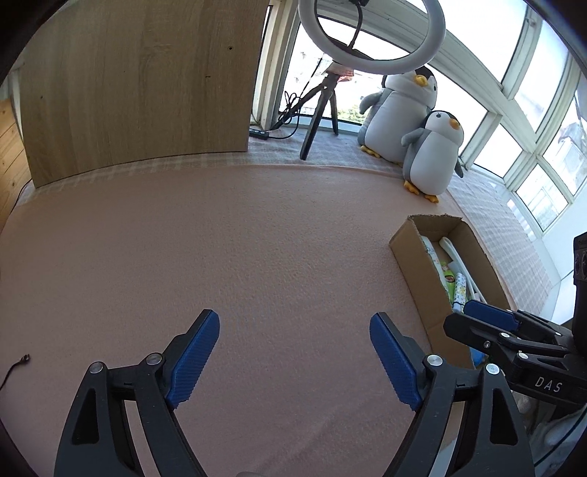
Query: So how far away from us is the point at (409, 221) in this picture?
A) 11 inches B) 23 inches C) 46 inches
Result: A) 11 inches
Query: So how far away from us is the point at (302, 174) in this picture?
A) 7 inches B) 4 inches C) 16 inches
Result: C) 16 inches
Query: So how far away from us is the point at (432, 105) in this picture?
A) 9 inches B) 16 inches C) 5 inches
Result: B) 16 inches
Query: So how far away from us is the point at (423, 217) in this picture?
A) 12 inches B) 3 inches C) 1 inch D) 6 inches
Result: A) 12 inches
